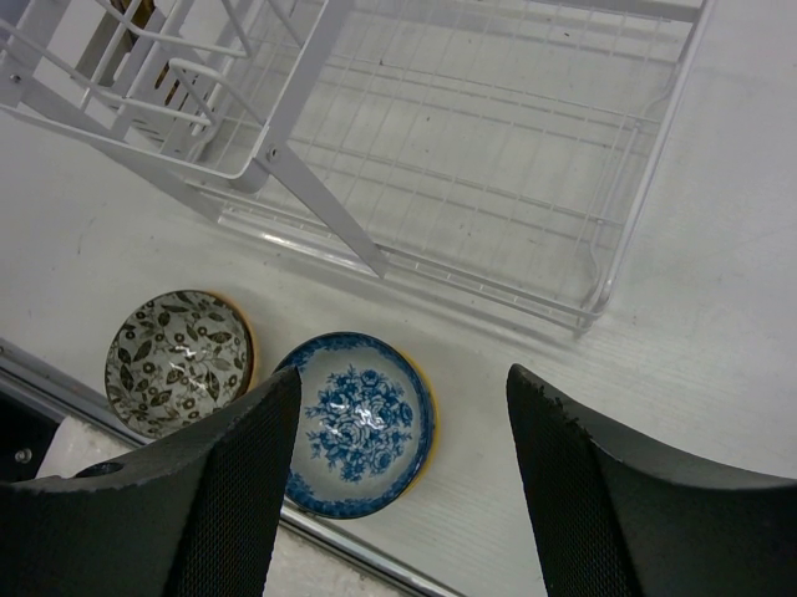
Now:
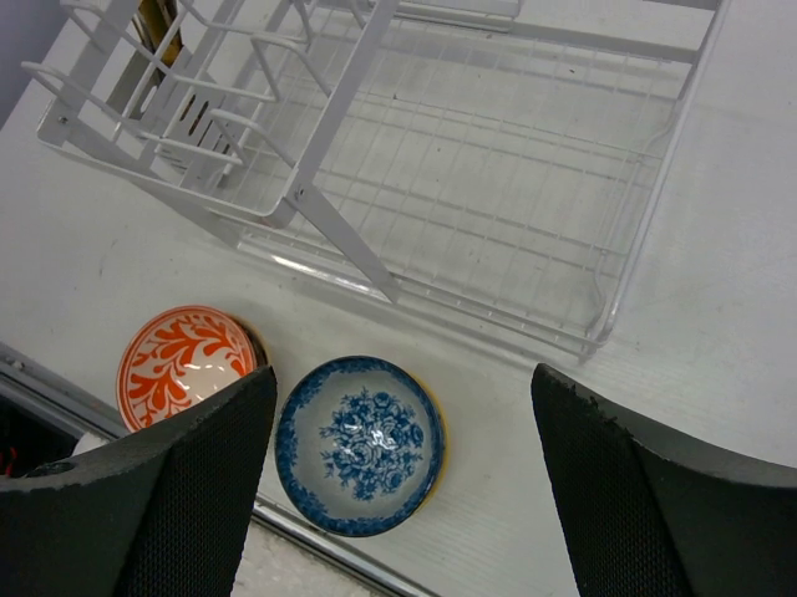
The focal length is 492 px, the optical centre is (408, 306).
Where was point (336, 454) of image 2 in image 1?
[323, 434]
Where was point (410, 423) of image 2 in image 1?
[399, 402]
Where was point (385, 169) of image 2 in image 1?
[372, 140]
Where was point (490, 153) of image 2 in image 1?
[480, 121]
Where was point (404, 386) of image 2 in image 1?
[391, 363]
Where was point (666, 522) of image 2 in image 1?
on the gripper
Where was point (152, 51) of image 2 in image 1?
[122, 11]
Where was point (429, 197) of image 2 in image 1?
[417, 168]
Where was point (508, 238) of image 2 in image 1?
[500, 209]
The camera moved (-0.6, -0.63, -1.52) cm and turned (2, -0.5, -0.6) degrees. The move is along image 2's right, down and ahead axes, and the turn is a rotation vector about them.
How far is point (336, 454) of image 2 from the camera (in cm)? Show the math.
In image 1: (323, 434)
Lens distortion: small
Corrected for the turn = (323, 434) rotated by (-2, 0.5, 0.6) degrees = (325, 451)
Disparity in x = 325 - 336 = -11 px
Pixels from centre = 325 - 408 = -83 px
Depth = (focal length * move right - pixels from centre * move ahead) / disparity = (492 * (-0.6) - (-83) * (-1.52)) / (-11) = (-295.2 - 126.16) / (-11) = -421.36 / (-11) = 38.3 cm
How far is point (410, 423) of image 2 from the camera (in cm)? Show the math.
In image 1: (399, 402)
Lens distortion: small
Corrected for the turn = (399, 402) rotated by (-2, 0.5, 0.6) degrees = (402, 420)
Disparity in x = 402 - 410 = -8 px, too small to triangulate
Depth: about 36.5 cm
